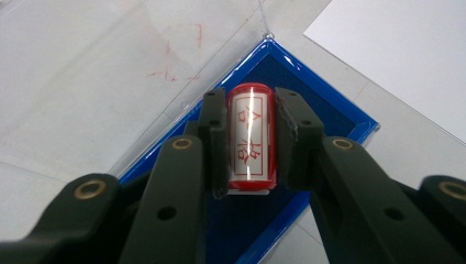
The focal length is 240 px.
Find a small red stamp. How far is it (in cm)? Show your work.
Position in the image: (251, 134)
Endpoints: (252, 83), (252, 194)
Apparent span = 194 − 83 = 111 px
Real span ≈ 5.0 cm
Depth = focal length × real span ÷ apparent span = 240 × 5.0 ÷ 111 = 10.8 cm
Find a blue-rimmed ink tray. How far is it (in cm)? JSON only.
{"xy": [330, 118], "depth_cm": 13.5}
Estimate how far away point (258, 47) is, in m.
0.145
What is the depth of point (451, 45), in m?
0.157
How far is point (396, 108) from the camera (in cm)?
14.9
